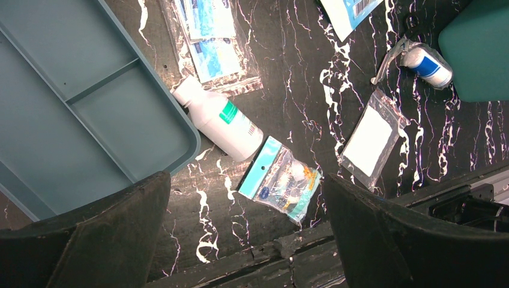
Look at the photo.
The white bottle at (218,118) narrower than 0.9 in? Nope.
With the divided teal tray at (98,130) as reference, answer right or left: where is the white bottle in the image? Right.
